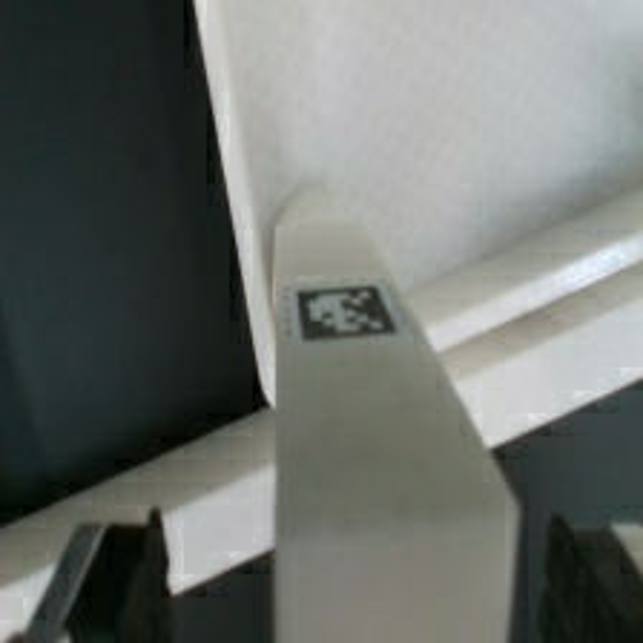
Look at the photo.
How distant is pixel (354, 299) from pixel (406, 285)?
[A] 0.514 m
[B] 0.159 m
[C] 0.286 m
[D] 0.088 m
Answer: [D] 0.088 m
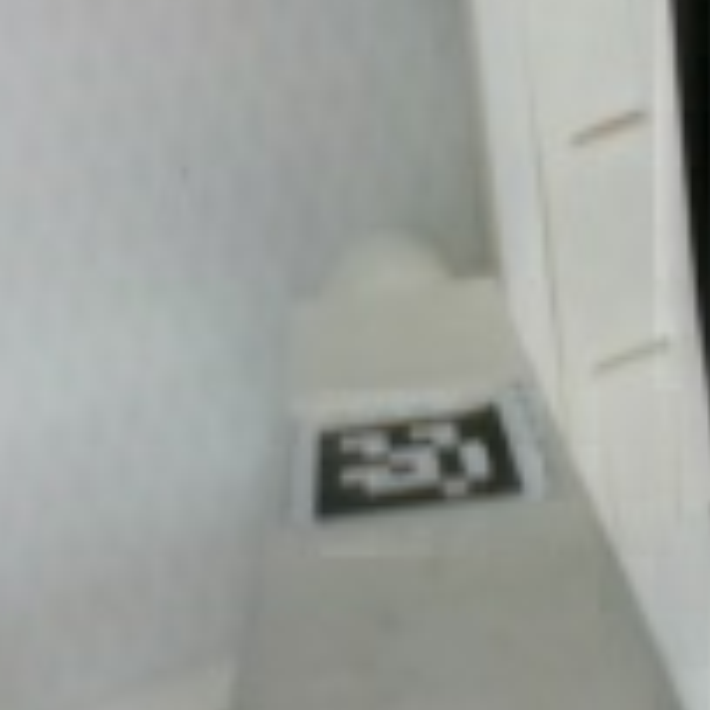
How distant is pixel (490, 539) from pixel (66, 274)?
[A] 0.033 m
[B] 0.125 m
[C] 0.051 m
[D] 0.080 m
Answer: [B] 0.125 m
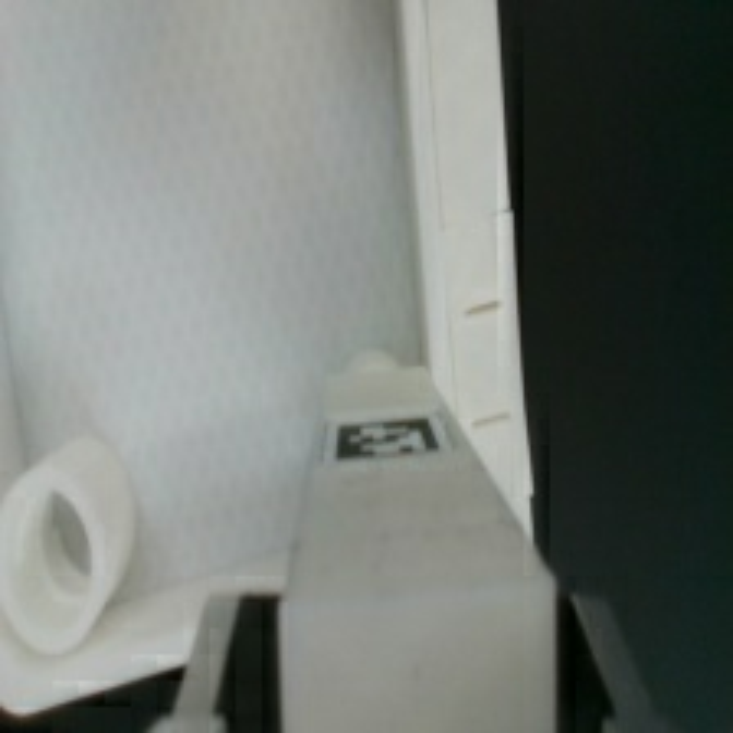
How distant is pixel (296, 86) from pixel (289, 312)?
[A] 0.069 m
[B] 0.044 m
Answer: [B] 0.044 m
